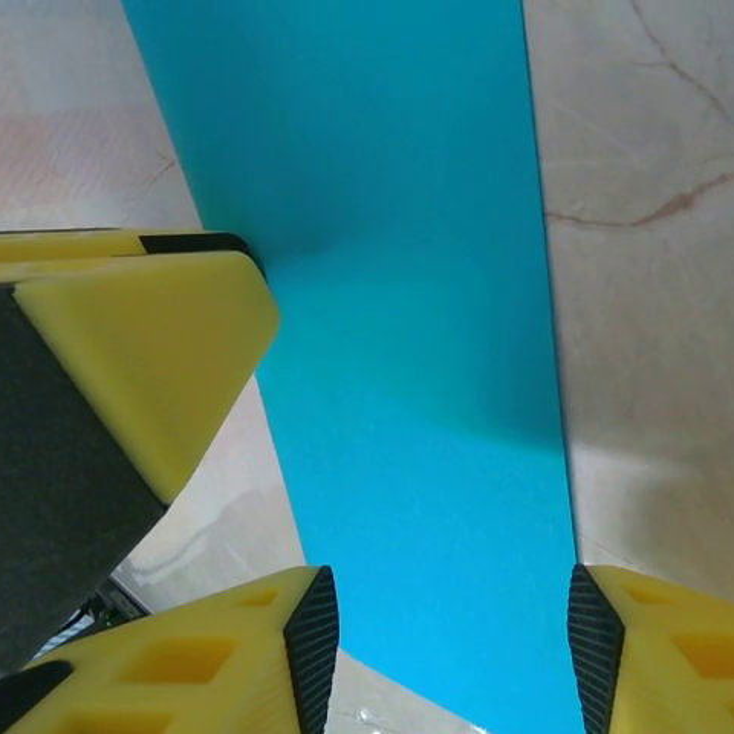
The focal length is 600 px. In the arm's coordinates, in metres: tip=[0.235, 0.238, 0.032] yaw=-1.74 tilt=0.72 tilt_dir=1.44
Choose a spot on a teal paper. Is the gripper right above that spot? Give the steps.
Teal paper: pixel (355, 136)
Where the gripper would land: (537, 516)
Gap right in the image: about -0.040 m
Gap up in the image: about 0.062 m
Image right, in the arm's axes = (cos(yaw), sin(yaw)) = (cos(-1.74), sin(-1.74)) = (-0.168, -0.986)
Image up, in the arm's axes = (-sin(yaw), cos(yaw)) = (0.986, -0.168)
Move = gap right * image right + gap up * image up = -0.040 * (-0.168, -0.986) + 0.062 * (0.986, -0.168) = (0.068, 0.029) m
New position = tip + move = (0.235, 0.238) + (0.068, 0.029) = (0.303, 0.267) m
Length of the move = sqrt(0.068^2 + 0.029^2) = 0.074 m
Lined up (within 0.02 m)? 0.074 >= 0.02, so no
